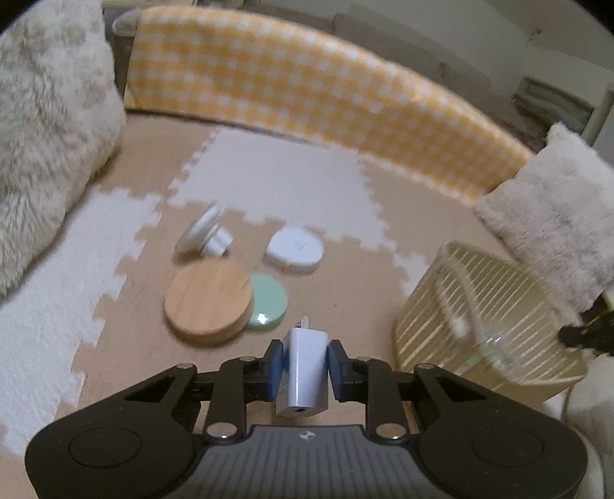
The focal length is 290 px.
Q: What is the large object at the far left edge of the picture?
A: It is a fluffy, pale grey-white cushion or similar soft furnishing.
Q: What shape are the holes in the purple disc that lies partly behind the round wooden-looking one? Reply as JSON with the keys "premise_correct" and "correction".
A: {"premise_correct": false, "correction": "The disc is mint green, not purple, and no holes can be seen in it."}
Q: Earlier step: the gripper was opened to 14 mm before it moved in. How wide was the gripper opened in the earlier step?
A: 14 mm
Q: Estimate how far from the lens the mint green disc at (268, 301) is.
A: 22.6 cm
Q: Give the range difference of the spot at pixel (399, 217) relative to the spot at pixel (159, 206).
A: 15.1 cm
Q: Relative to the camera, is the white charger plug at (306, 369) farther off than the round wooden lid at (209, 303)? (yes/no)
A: no
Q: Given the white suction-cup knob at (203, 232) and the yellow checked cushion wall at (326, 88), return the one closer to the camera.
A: the white suction-cup knob
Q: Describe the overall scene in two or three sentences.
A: A dark gripper with blue on its fingers holds a small white object above a floor of beige and white interlocking mats. A few small round items lie ahead of it, and an open tan container stands to the right. A padded checked barrier and fluffy pale cushions surround the area.
